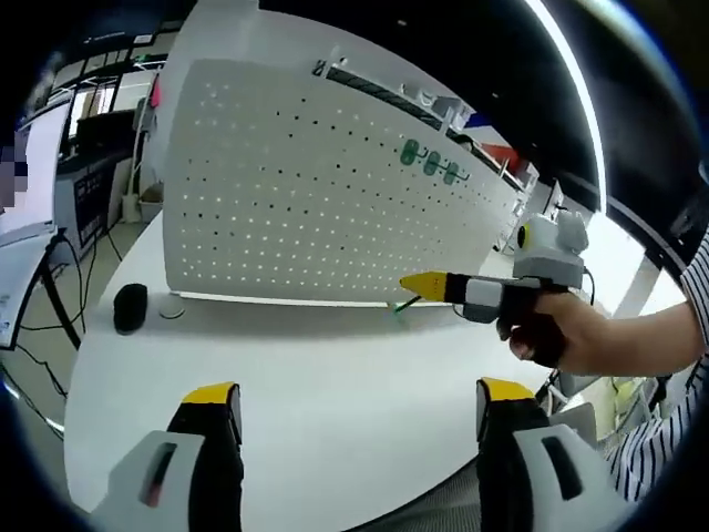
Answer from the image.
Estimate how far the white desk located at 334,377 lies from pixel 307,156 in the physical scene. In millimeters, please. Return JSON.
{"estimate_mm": 316}
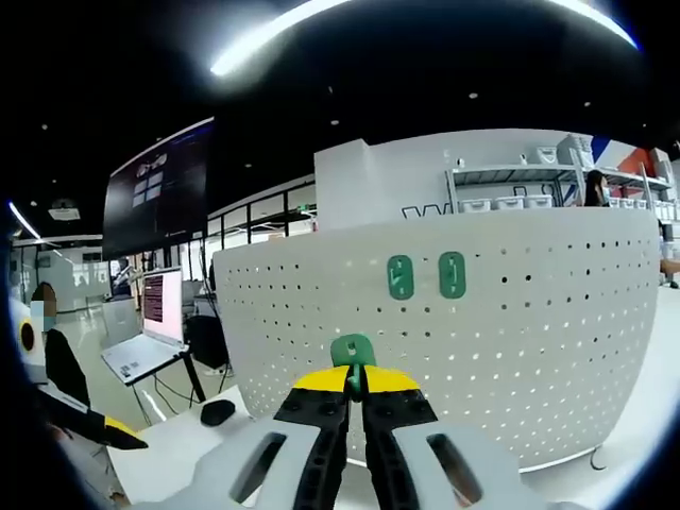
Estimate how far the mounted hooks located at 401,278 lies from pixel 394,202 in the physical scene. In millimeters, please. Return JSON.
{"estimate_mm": 2606}
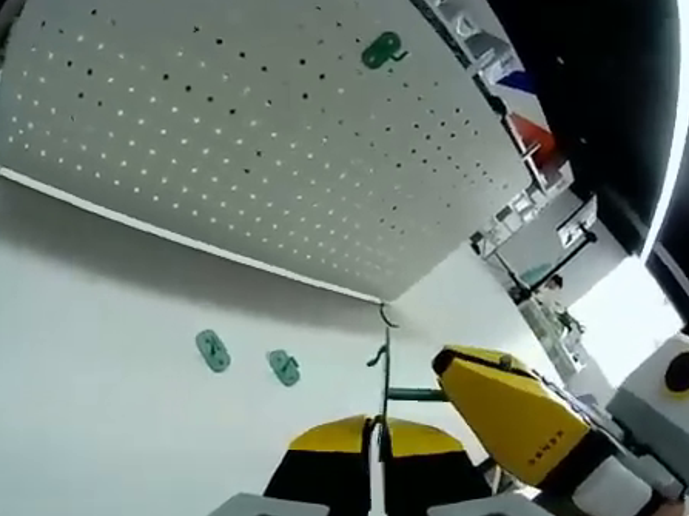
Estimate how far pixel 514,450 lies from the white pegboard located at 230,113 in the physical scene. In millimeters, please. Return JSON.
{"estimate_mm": 330}
